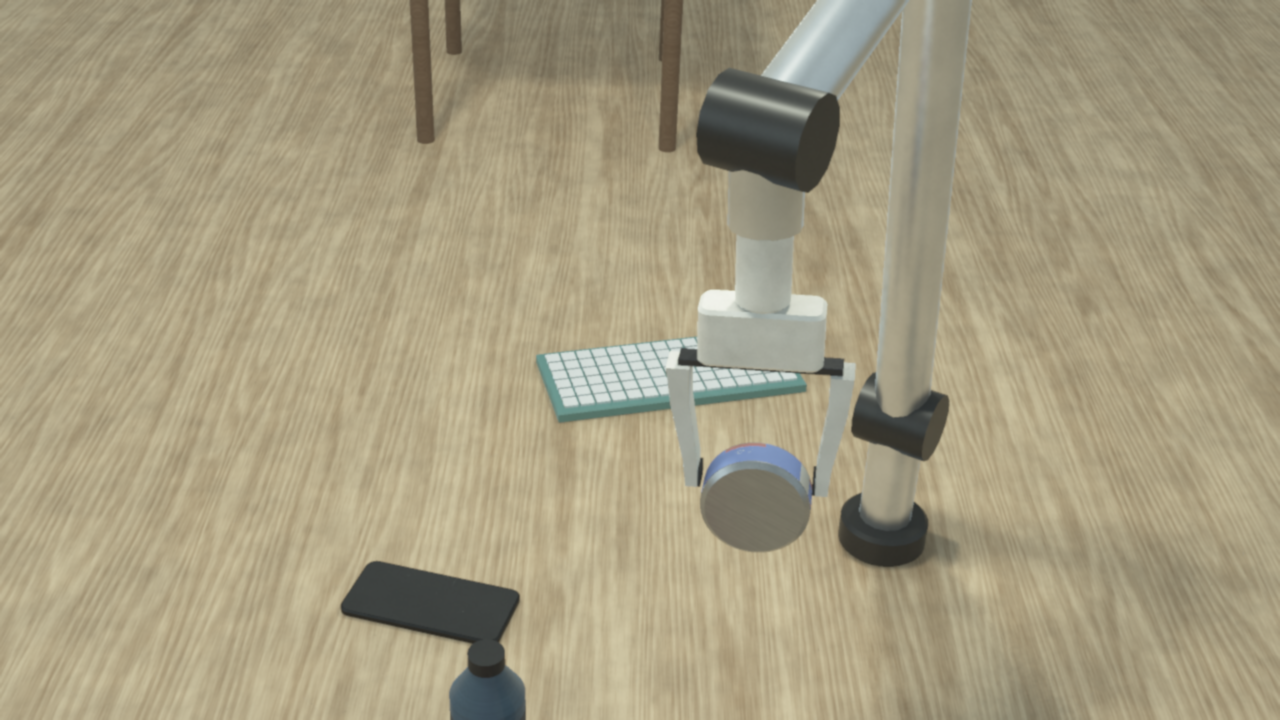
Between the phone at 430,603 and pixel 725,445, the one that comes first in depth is the phone at 430,603.
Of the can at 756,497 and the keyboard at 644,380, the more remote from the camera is the keyboard.
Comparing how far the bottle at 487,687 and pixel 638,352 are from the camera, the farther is pixel 638,352.
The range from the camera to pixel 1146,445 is 6ft.
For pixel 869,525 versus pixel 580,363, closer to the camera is pixel 869,525.
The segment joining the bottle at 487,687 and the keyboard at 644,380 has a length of 2ft.
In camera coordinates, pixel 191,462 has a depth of 5ft.
